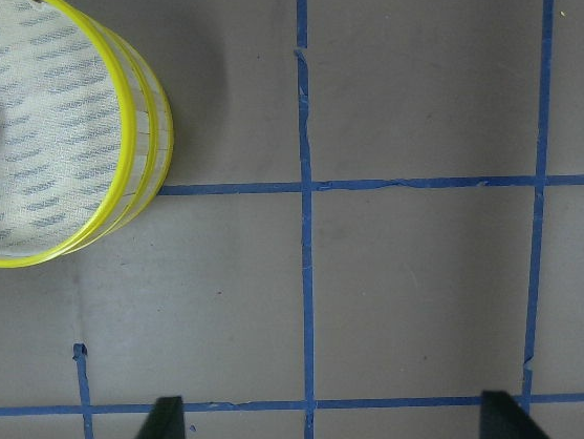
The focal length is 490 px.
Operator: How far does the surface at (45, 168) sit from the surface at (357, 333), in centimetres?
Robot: 34.0 cm
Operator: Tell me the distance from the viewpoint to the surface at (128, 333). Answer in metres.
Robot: 0.521 m
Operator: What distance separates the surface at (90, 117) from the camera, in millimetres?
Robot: 402 mm
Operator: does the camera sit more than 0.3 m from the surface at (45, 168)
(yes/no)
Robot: yes
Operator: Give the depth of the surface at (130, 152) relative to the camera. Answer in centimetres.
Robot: 37.2 cm
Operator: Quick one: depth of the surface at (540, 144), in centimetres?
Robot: 48.9 cm
